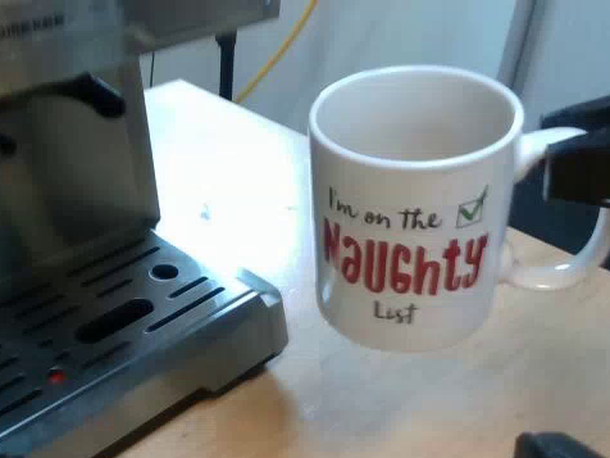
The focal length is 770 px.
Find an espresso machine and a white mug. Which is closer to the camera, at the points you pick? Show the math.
Espresso machine: pixel (13, 313), depth ~ 46.3 cm
White mug: pixel (420, 148), depth ~ 34.5 cm
Compare the depths: 34.5 < 46.3
Answer: white mug
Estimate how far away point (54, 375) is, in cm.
42.7
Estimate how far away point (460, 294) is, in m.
0.32
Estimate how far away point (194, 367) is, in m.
0.46
